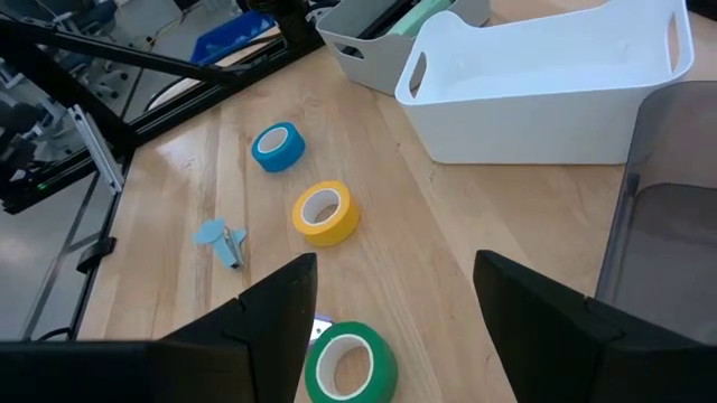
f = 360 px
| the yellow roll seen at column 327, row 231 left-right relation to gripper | left |
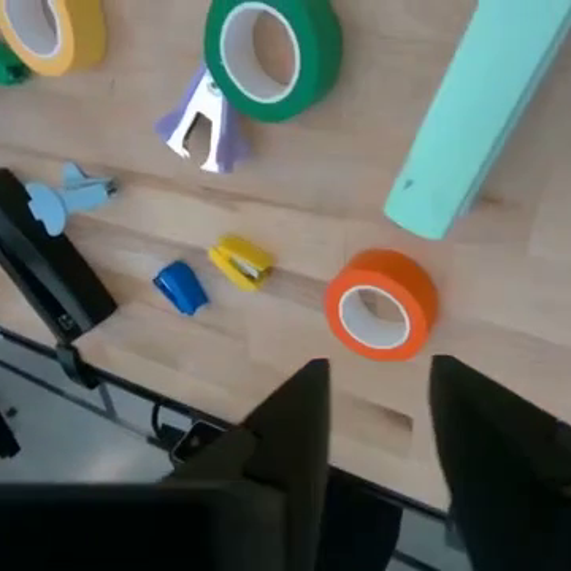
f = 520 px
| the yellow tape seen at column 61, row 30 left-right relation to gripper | left |
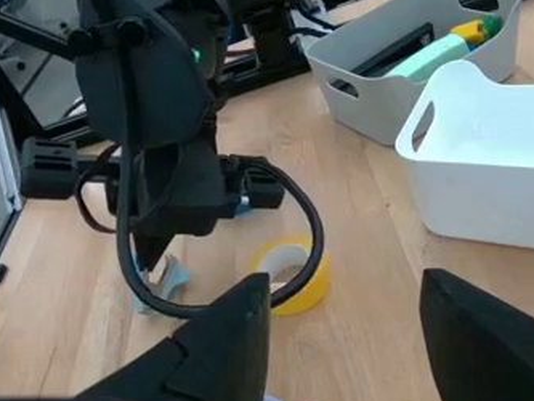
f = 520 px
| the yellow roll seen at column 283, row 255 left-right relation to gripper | left |
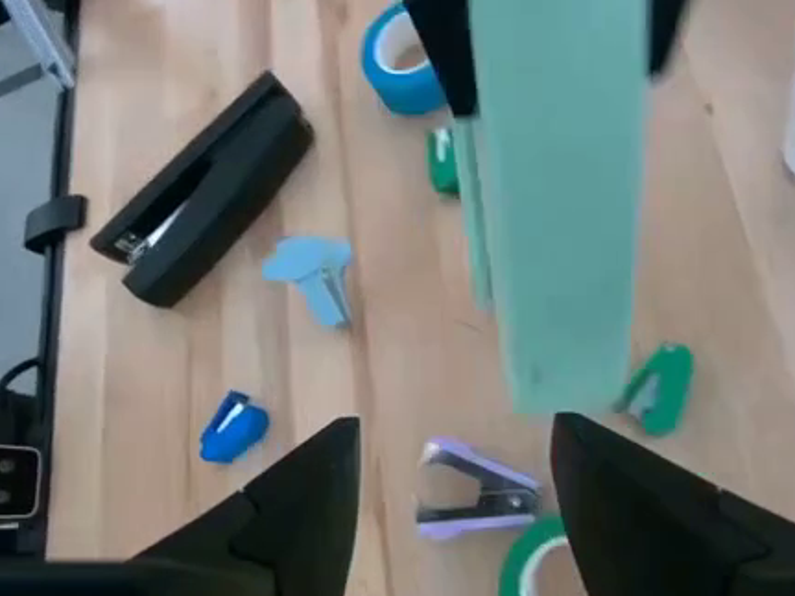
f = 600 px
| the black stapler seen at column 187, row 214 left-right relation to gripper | left |
